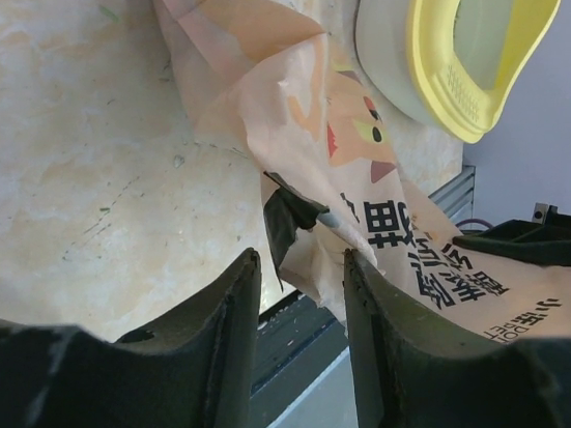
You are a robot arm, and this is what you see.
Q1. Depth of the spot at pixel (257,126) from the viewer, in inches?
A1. Its depth is about 5.7 in.

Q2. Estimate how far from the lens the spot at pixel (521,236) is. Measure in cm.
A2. Around 28.7 cm.

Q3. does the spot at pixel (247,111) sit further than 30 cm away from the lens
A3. No.

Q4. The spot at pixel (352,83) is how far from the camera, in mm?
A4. It's 250 mm away.

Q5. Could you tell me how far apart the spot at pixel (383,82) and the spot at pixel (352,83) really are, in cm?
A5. Looks like 19.9 cm.

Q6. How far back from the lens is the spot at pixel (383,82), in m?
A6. Depth: 0.429 m.

